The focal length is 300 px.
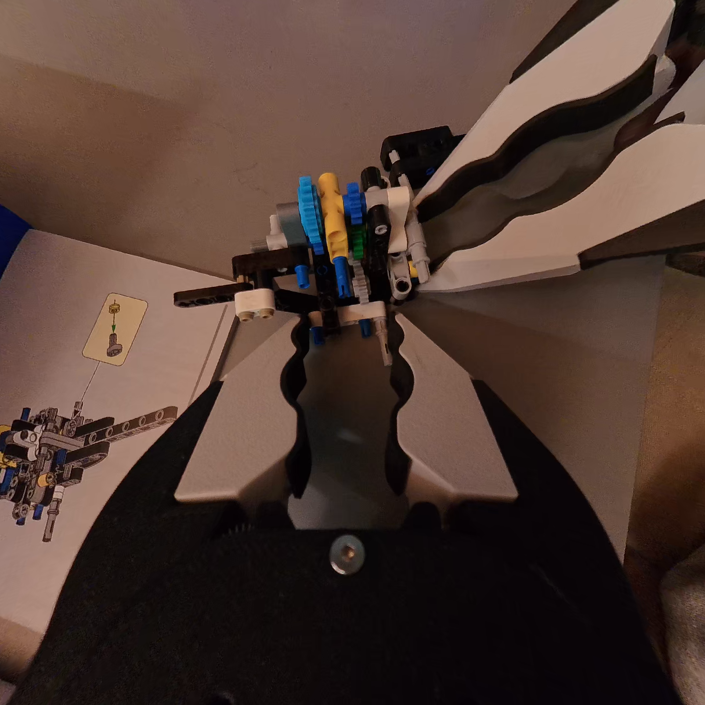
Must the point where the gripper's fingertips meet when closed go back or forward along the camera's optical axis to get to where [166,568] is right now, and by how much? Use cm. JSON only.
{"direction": "back", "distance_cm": 10.1}

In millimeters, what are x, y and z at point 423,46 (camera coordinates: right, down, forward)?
(46, -197, 191)

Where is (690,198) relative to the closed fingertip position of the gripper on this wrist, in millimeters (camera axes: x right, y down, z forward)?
(93, -28, -72)

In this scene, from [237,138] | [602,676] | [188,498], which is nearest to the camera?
[602,676]

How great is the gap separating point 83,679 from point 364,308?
0.128 metres

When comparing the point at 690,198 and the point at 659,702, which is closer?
the point at 659,702

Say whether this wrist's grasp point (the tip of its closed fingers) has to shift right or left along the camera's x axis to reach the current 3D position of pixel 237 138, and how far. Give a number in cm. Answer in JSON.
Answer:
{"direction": "left", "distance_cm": 6.9}

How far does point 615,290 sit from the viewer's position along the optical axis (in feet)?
0.506

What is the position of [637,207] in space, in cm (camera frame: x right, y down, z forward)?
(8.5, -4.3, 8.8)

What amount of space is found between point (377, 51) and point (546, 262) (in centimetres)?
19.1

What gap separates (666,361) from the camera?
0.492ft

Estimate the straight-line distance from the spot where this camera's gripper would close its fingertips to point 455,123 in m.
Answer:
0.140

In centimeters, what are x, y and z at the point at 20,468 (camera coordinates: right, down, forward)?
(-15.4, 5.4, 13.8)

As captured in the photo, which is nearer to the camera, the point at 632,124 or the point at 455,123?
the point at 632,124

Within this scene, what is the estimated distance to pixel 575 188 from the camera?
0.542ft

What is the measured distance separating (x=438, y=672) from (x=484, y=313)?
0.466 feet

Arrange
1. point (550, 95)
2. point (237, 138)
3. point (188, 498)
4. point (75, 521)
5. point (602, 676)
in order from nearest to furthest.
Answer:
point (602, 676)
point (188, 498)
point (550, 95)
point (75, 521)
point (237, 138)

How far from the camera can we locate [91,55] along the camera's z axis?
0.632ft

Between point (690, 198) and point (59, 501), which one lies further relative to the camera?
point (59, 501)

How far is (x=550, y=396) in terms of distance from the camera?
144mm

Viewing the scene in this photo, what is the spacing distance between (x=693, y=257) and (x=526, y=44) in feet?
0.543

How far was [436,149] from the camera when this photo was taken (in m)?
0.158

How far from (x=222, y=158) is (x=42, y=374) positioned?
0.493 feet

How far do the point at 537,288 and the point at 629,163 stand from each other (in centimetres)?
7.2

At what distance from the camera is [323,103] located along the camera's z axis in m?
0.182

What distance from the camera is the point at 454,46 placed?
0.623 ft

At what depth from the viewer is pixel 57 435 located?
0.461 ft
